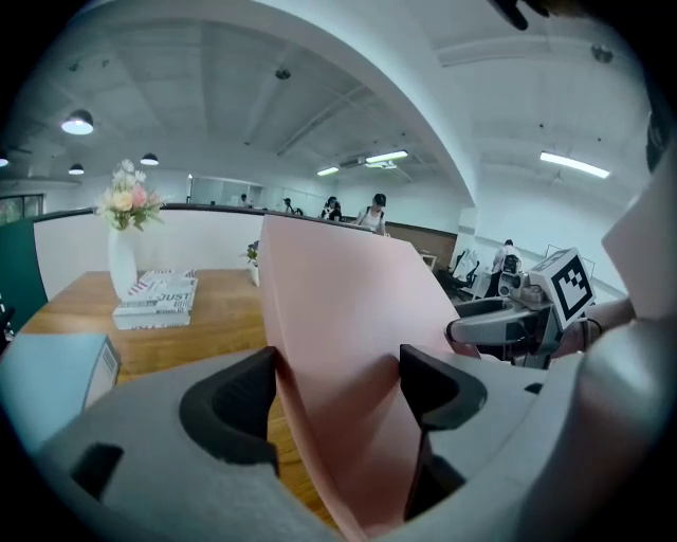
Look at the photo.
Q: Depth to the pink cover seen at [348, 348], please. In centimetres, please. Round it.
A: About 10 centimetres.
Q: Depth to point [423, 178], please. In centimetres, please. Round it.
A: About 389 centimetres.
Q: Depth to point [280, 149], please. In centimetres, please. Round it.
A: About 443 centimetres.
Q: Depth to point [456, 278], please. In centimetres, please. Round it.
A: About 290 centimetres.
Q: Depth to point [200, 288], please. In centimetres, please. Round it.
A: About 38 centimetres.
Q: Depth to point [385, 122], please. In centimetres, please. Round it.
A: About 254 centimetres.
